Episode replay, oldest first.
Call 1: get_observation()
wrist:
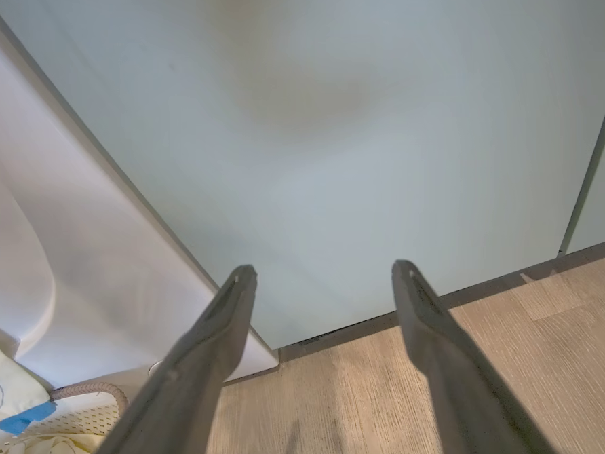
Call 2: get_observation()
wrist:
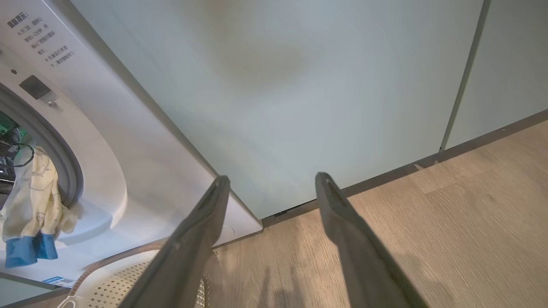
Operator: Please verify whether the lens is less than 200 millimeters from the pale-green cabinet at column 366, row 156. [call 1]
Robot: No.
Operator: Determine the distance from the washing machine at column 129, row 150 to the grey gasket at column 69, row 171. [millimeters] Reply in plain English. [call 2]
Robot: Looks like 122 millimeters.
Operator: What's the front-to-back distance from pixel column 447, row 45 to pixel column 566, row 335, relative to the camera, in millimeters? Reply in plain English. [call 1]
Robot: by 209 millimeters
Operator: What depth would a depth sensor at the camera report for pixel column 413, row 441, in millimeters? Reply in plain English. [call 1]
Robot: The depth is 415 millimeters.
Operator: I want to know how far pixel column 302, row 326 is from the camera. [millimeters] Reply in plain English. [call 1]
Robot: Pixel column 302, row 326 sits about 445 millimeters away.
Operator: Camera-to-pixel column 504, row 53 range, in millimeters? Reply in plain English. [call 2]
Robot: 299 millimeters from the camera.
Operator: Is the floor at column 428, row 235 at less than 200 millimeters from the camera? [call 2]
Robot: No.
